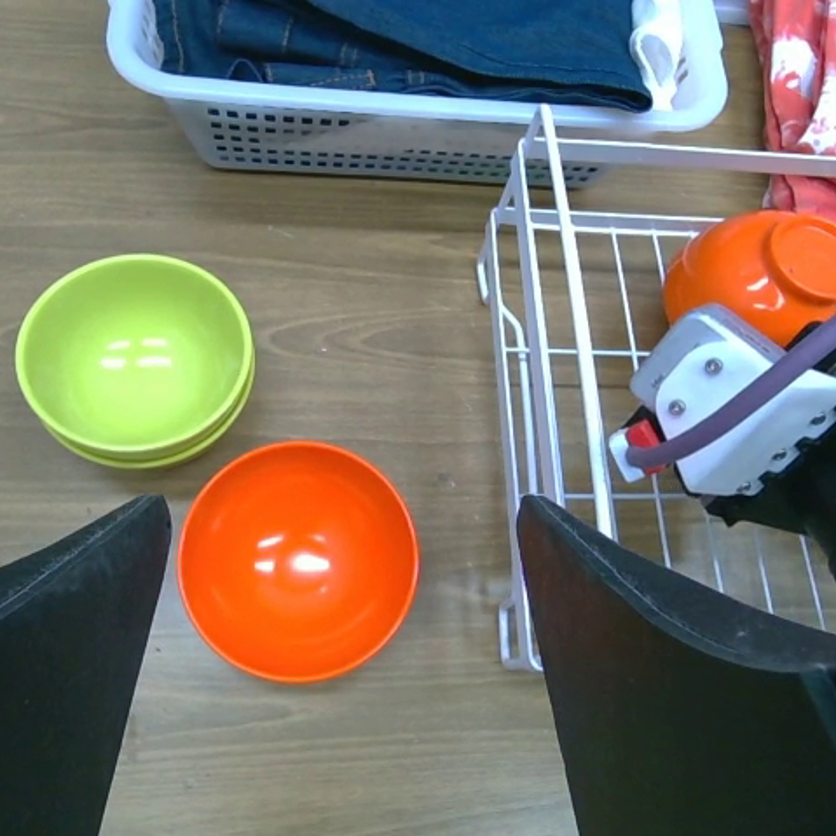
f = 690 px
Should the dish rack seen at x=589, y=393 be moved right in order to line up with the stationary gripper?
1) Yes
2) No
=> 2
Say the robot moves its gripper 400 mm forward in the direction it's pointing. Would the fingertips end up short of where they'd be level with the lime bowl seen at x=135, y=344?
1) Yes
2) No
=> 2
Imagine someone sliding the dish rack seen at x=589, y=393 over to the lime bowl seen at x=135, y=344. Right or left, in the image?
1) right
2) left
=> 2
